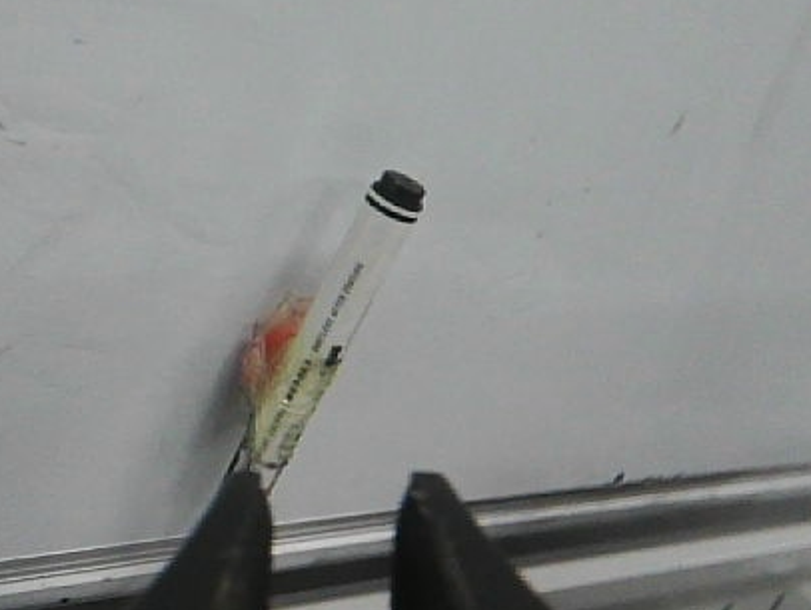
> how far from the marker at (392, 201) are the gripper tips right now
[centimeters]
14.9 cm.
